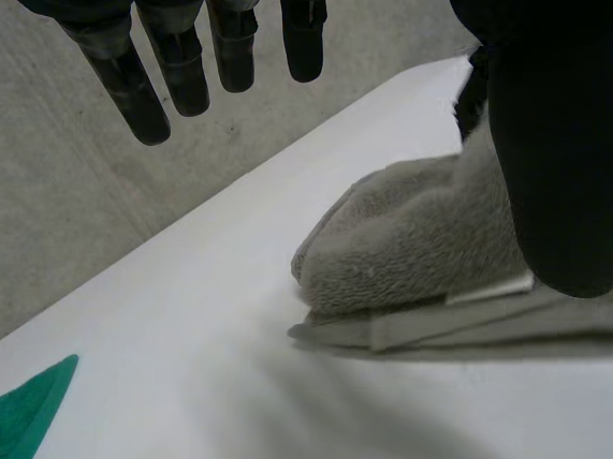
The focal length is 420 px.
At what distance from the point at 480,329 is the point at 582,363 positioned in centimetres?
5.1

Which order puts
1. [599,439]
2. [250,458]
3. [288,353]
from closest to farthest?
[599,439] → [250,458] → [288,353]

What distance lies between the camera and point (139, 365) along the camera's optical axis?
0.353 meters

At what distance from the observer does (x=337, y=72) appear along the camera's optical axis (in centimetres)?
83.5

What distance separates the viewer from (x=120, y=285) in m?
0.538

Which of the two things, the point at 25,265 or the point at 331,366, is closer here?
the point at 331,366

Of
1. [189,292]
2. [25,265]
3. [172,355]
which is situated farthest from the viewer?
[25,265]

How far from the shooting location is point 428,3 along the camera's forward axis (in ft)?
3.122

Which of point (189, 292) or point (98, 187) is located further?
point (98, 187)

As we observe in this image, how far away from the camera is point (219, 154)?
0.718 metres

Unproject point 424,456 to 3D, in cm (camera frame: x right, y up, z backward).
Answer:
(5.4, -10.3, -18.7)

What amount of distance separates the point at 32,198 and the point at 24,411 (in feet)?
1.072

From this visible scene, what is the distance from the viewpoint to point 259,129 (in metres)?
0.753

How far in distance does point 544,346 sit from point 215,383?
20.8 centimetres

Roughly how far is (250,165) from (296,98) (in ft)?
0.522

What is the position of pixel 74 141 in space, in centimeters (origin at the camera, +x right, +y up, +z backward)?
(-32.3, 12.3, -59.4)

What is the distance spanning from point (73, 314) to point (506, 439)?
20.11 inches

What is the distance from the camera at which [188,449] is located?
0.821 ft

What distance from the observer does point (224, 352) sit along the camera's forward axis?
1.038 feet

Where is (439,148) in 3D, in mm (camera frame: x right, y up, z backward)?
(148, 90, -466)

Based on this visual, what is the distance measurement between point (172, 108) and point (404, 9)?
1.866ft

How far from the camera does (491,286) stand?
0.238 m
